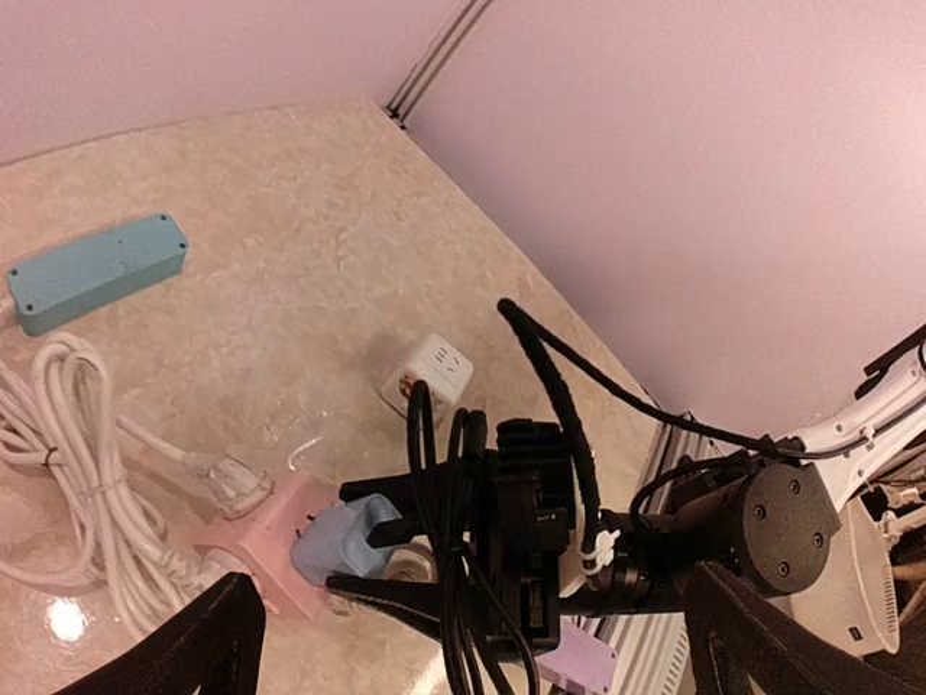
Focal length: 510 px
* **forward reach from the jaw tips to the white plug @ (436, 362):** 33.8 cm
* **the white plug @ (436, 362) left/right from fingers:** 2.4 cm left
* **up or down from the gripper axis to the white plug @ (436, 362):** down
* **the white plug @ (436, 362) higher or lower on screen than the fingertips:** higher
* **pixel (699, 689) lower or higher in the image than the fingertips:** lower
